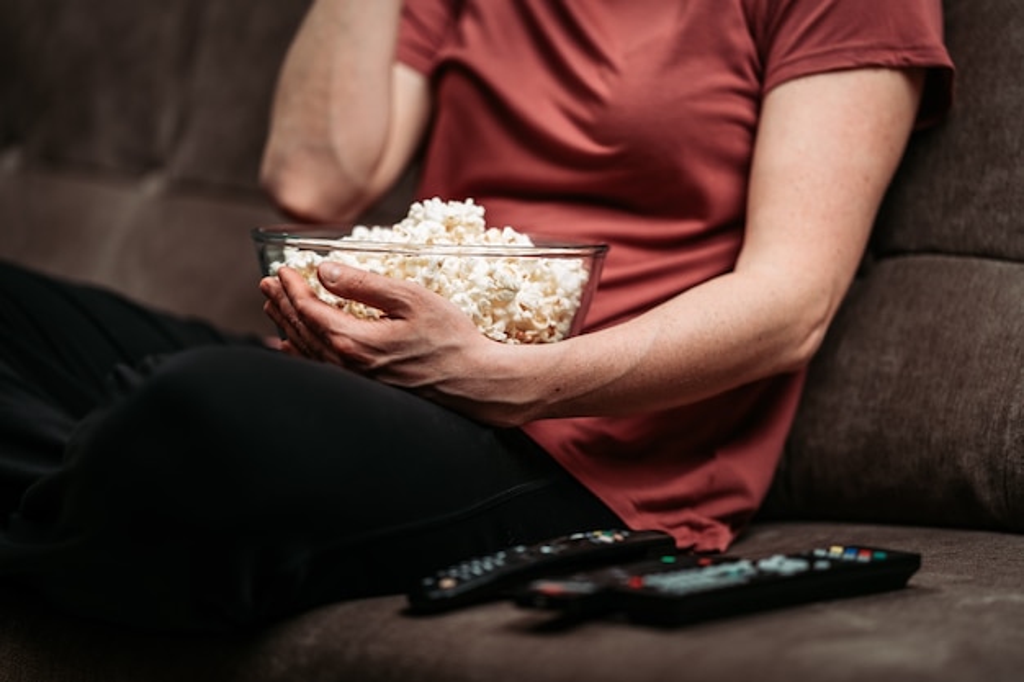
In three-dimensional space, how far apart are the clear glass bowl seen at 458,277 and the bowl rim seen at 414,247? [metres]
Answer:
About 0.03 metres
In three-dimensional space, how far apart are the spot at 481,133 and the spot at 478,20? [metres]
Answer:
About 0.10 metres
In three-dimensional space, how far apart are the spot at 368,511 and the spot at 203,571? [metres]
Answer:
About 0.10 metres
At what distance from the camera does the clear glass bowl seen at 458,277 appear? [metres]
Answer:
About 1.33 metres
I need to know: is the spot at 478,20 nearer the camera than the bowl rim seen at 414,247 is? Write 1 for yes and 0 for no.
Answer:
0
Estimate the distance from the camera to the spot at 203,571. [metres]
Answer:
About 1.23 metres
